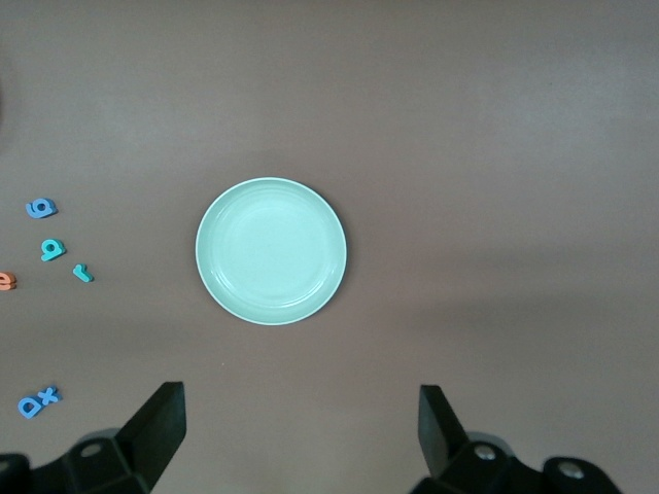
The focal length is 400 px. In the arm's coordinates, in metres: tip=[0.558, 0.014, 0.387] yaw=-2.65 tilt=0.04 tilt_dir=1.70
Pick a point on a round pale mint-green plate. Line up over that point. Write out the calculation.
Round pale mint-green plate: at (271, 239)
Where the gripper would land: (325, 249)
Error right in the picture ≈ -0.074 m
Error up in the picture ≈ 0.015 m
Picture right, in the arm's axes = (cos(yaw), sin(yaw)) = (cos(-2.65), sin(-2.65)) = (-0.882, -0.472)
Picture up, in the arm's axes = (-sin(yaw), cos(yaw)) = (0.472, -0.882)
Move = error right × picture right + error up × picture up = -0.074 × (-0.882, -0.472) + 0.015 × (0.472, -0.882) = (0.072, 0.022) m
Goal = tip + move = (0.558, 0.014) + (0.072, 0.022) = (0.630, 0.036) m
Distance to move = √(0.072² + 0.022²) = 0.075 m
Lined up before the move (within 0.02 m)? 0.075 ≥ 0.02, so no
